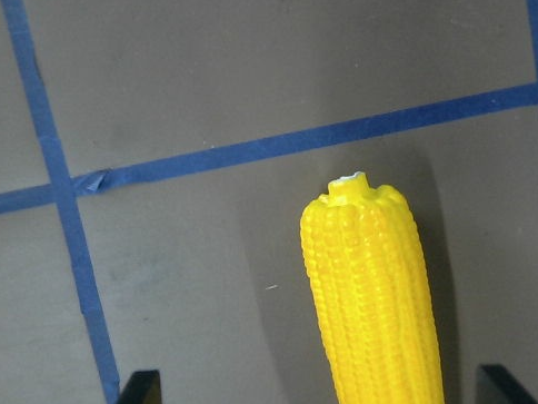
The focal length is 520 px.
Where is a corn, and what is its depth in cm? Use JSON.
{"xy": [365, 264], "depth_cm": 20.7}
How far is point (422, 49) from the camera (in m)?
0.238
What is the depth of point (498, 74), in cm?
23.9
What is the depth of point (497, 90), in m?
0.240
